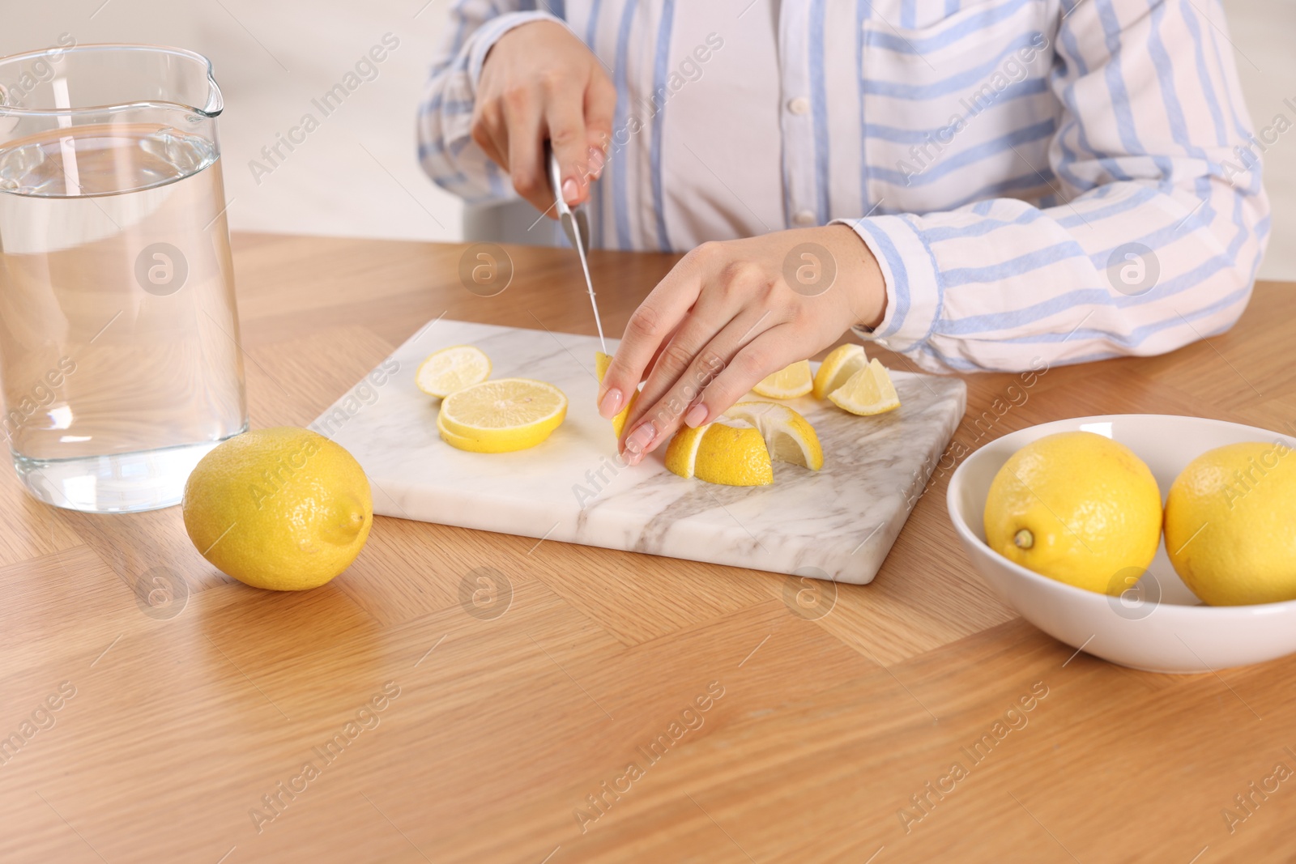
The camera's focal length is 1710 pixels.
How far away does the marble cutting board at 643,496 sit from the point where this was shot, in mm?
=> Estimated at 791mm.
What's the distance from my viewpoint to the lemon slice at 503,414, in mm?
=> Estimated at 842mm.
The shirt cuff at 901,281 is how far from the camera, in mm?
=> It's 882mm away.
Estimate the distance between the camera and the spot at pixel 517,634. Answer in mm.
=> Maybe 716mm.
